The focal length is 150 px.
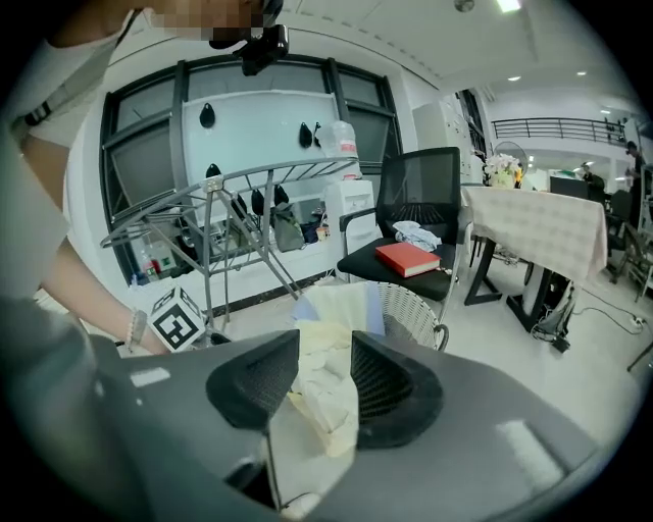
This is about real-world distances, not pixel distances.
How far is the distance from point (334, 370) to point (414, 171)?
1.011 meters

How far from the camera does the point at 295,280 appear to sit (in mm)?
1305

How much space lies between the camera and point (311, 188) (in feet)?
4.983

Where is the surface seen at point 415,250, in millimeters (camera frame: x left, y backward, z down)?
(-383, -589, -21)

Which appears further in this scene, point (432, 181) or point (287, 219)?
point (287, 219)

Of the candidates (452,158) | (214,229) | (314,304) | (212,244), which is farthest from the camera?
(214,229)

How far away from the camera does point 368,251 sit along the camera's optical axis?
78.7 cm

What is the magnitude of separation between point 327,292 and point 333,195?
82.1 cm

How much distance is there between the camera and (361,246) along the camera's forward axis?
116.5 centimetres

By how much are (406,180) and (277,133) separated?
1.280 m

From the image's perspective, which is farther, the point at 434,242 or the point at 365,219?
the point at 365,219

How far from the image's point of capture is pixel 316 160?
1.940 feet

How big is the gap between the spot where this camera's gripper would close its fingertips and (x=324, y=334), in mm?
366

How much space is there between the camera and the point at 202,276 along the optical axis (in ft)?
3.549

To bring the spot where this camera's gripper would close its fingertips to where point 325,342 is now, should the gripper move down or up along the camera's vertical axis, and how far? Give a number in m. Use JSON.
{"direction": "down", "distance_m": 0.198}

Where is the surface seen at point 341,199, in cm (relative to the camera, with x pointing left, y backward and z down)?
(-11.7, -101.9, -38.5)

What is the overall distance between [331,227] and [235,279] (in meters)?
0.878

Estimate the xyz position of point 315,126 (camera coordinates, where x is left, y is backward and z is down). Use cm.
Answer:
(8.9, -134.2, -135.1)

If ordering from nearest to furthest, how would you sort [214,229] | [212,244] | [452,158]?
[452,158], [212,244], [214,229]

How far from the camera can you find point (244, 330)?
3.066 ft

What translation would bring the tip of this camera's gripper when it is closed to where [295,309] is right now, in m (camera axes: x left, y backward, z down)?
(0.080, -0.337, 0.110)

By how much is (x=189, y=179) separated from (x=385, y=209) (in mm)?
1598

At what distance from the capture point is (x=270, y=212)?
51.20 inches

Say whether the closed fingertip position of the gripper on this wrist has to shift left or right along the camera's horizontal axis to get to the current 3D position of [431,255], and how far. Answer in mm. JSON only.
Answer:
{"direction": "right", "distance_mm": 413}

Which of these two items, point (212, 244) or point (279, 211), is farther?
point (279, 211)

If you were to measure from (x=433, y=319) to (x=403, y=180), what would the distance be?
775mm

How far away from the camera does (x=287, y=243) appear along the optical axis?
1233mm
